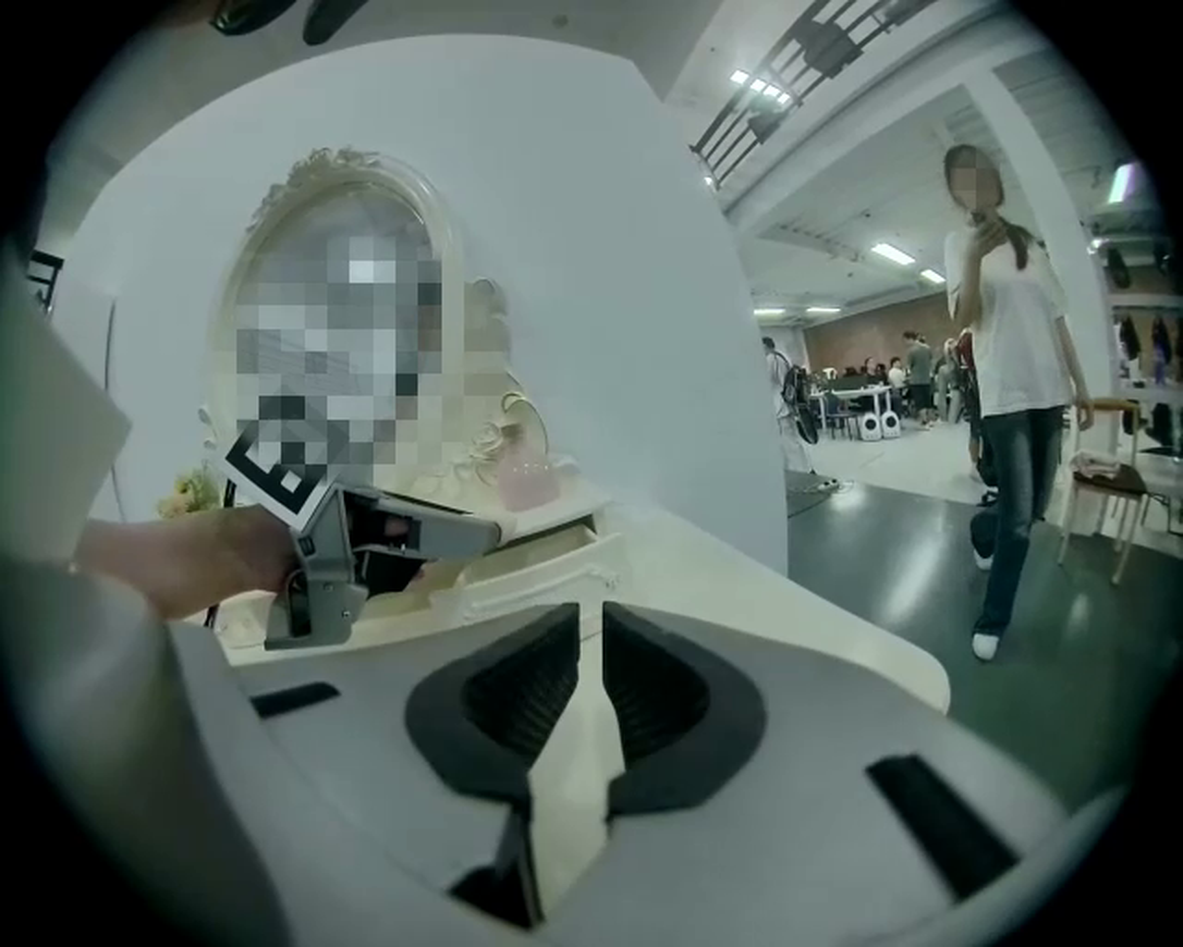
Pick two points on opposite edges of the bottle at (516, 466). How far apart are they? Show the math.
Real span: about 6.4 cm
Edge pixels: (498, 473), (545, 457)
Apparent span = sqrt((545 - 498)^2 + (473 - 457)^2) = 50 px
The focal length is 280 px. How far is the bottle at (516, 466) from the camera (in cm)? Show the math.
Depth = focal length * real span / apparent span = 280 * 6.4 / 50 = 35.8 cm
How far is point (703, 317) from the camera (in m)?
0.481
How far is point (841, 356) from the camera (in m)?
3.569
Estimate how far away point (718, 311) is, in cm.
48.8
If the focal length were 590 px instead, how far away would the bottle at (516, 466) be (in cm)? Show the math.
Depth = focal length * real span / apparent span = 590 * 6.4 / 50 = 75.5 cm
